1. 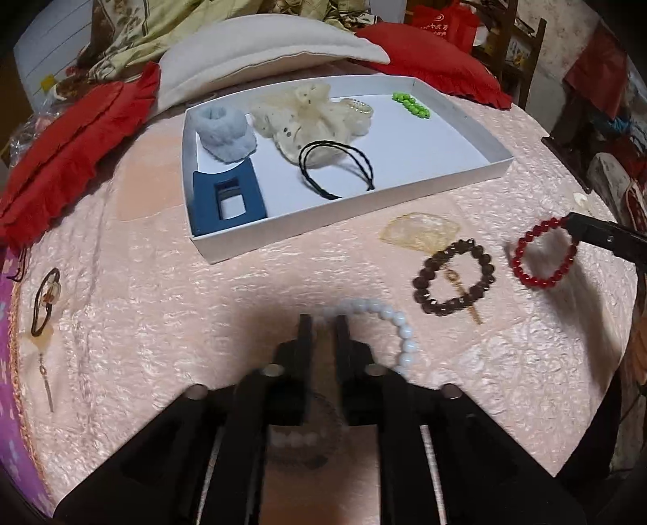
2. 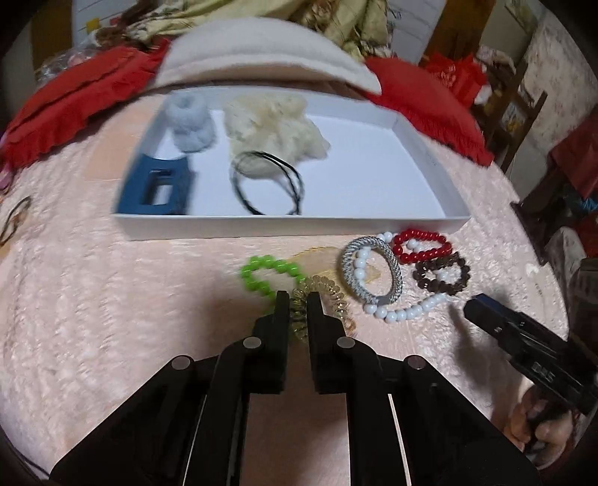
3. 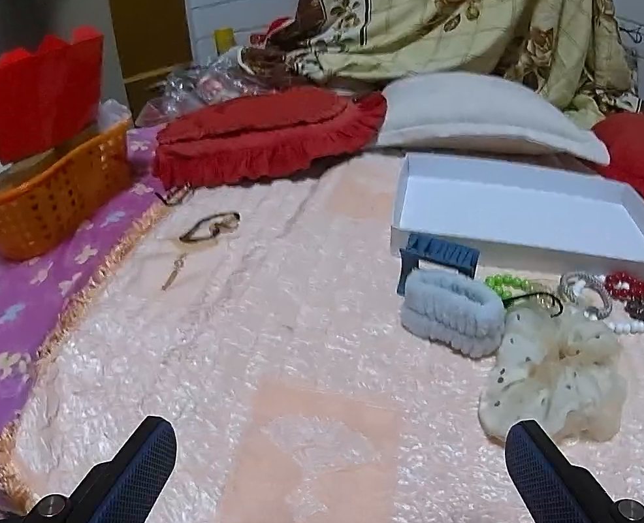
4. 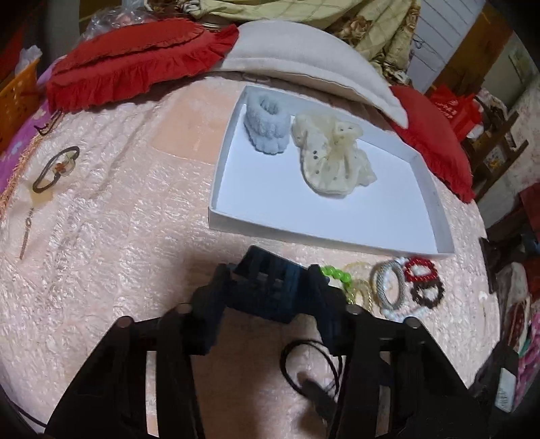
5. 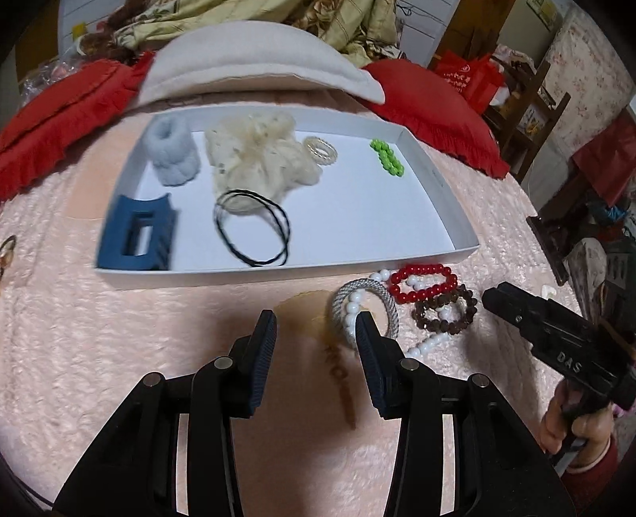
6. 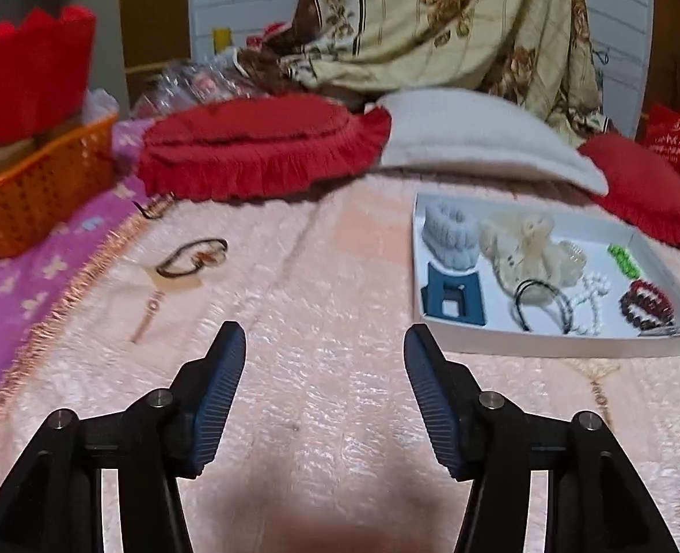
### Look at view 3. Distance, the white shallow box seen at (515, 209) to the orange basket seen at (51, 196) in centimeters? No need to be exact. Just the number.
63

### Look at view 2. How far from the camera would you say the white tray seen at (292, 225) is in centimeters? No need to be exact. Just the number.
16

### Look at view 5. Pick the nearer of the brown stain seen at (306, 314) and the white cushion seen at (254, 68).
brown stain

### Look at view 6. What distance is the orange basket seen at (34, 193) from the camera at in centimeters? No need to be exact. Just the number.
32

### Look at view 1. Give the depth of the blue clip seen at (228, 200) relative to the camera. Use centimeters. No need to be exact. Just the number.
19

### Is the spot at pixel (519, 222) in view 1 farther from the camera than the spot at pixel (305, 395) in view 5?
Yep.

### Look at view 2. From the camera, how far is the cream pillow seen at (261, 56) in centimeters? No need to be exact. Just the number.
26

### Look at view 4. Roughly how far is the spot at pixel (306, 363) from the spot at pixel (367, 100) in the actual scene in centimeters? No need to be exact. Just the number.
41

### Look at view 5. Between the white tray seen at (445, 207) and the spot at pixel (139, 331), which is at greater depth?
white tray seen at (445, 207)

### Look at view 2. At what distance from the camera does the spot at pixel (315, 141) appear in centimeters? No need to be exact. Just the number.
21

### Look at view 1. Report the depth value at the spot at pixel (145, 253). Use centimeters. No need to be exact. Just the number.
17

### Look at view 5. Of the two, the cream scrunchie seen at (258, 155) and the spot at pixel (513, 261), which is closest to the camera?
cream scrunchie seen at (258, 155)

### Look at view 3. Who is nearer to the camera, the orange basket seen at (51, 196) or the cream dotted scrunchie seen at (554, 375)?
cream dotted scrunchie

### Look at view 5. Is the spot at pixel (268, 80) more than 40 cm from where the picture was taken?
Nope.

